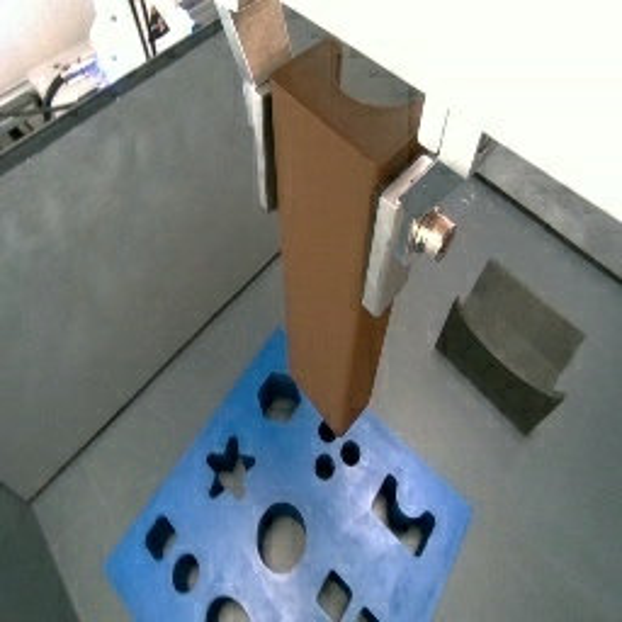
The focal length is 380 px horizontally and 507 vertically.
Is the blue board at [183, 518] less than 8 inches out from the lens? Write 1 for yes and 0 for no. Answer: 0
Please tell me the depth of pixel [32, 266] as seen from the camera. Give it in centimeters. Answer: 37.1 centimeters
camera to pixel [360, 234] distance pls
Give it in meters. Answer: 0.125 meters
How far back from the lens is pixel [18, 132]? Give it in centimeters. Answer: 76.5 centimeters
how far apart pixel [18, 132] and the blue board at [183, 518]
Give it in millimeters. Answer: 762 millimeters
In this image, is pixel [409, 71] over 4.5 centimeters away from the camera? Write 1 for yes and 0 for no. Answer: 1
